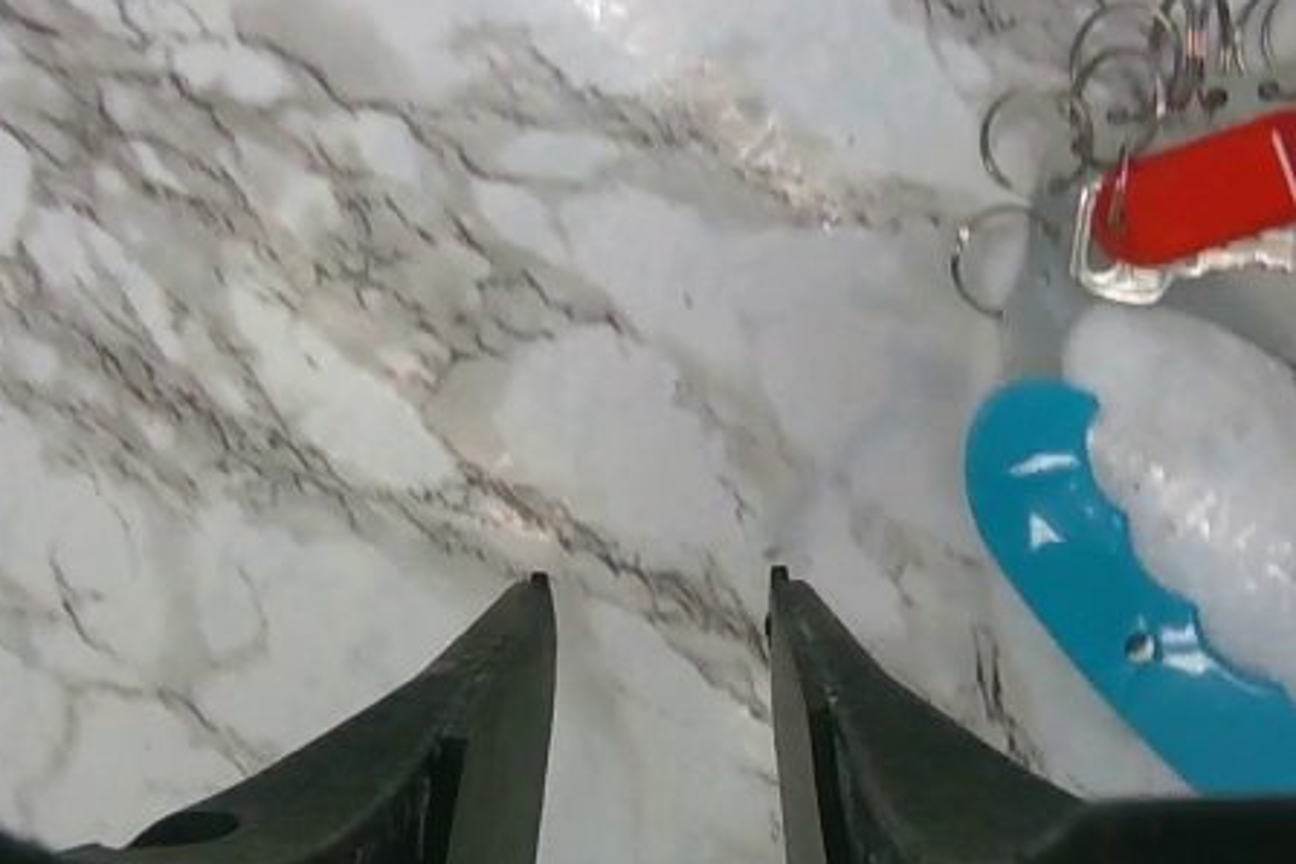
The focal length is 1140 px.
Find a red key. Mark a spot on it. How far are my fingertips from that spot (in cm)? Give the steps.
Where the fingertips would meet: pixel (660, 606), depth ≈ 14.9 cm
Red key: pixel (1274, 172), depth ≈ 21.9 cm
Forward = object depth − fingertip depth = 21.9 − 14.9 = 7.0 cm
Right of the fingertips ≈ 11.6 cm
Down from the fingertips ≈ -7.5 cm
Straight-line distance = √(forward² + right² + down²) = √(7.0² + 11.6² + (-7.5)²) = 15.5 cm
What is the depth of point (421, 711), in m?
0.102
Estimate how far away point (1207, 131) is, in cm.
22.8
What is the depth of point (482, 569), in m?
0.276
